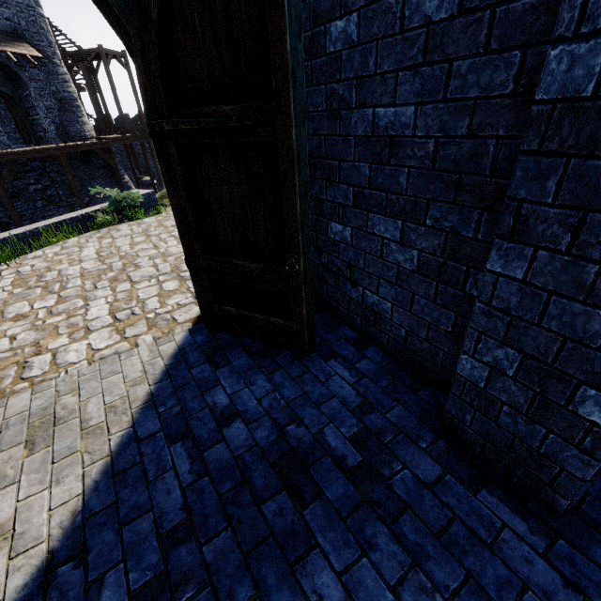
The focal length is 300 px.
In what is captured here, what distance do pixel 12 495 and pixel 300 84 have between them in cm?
335

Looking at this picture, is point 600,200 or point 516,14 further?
point 516,14

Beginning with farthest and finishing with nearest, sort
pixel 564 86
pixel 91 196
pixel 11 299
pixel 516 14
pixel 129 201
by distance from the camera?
pixel 91 196 → pixel 129 201 → pixel 11 299 → pixel 516 14 → pixel 564 86

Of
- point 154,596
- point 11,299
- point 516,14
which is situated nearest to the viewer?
point 516,14

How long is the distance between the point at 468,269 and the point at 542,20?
4.03 ft

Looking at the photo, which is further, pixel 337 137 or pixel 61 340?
pixel 61 340

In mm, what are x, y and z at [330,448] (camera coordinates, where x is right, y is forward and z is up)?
(216, 2191, -1079)

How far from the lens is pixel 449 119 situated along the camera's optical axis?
1783 millimetres

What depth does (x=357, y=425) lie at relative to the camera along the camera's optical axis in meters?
2.34

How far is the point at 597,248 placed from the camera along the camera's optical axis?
120 cm

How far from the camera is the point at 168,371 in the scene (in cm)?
297

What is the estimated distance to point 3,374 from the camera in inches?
123

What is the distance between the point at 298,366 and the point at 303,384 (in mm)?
236

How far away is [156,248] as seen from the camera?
241 inches

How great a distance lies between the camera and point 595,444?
4.74ft

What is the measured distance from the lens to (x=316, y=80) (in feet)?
8.38

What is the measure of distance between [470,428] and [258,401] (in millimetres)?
1617

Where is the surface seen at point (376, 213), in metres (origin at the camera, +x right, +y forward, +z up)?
(0.63, 2.50, 0.72)

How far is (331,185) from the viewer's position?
9.36 feet

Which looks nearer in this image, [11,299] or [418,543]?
[418,543]

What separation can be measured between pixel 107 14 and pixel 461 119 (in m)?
2.81

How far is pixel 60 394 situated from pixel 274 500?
2.28 meters

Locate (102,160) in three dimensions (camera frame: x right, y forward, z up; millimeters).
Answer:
(-13804, 20984, 9804)
